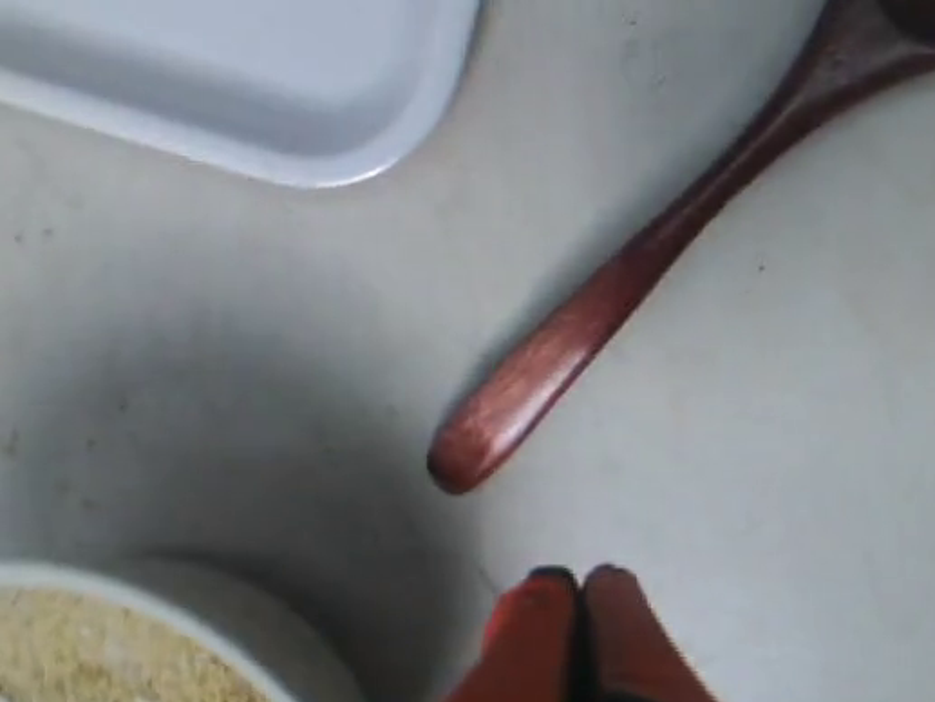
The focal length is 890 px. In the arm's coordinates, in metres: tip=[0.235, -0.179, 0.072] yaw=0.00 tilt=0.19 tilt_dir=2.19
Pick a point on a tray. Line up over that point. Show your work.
Tray: at (286, 91)
Going straight down, the gripper lands at: (622, 470)
Gap right in the image ≈ -0.071 m
Gap up in the image ≈ 0.080 m
Image right, in the arm's axes = (cos(yaw), sin(yaw)) = (cos(0.00), sin(0.00)) = (1.000, 0.000)
Image up, in the arm's axes = (-sin(yaw), cos(yaw)) = (0.000, 1.000)
Move = gap right × image right + gap up × image up = -0.071 × (1.000, 0.000) + 0.080 × (0.000, 1.000) = (-0.071, 0.080) m
Target = tip + move = (0.235, -0.179) + (-0.071, 0.080) = (0.164, -0.099) m
Length of the move = √((-0.071)² + 0.080²) = 0.107 m
Lined up before the move (within 0.02 m)? 0.107 ≥ 0.02, so no
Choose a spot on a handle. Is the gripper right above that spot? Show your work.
Handle: at (858, 55)
Going straight down, the gripper lands at: (622, 470)
Gap right in the image ≈ 0.043 m
Gap up in the image ≈ 0.084 m
Image right, in the arm's axes = (cos(yaw), sin(yaw)) = (cos(0.00), sin(0.00)) = (1.000, 0.000)
Image up, in the arm's axes = (-sin(yaw), cos(yaw)) = (0.000, 1.000)
Move = gap right × image right + gap up × image up = 0.043 × (1.000, 0.000) + 0.084 × (0.000, 1.000) = (0.043, 0.084) m
Target = tip + move = (0.235, -0.179) + (0.043, 0.084) = (0.278, -0.095) m
Length of the move = √(0.043² + 0.084²) = 0.094 m
Lined up (within 0.02 m)? 0.094 ≥ 0.02, so no
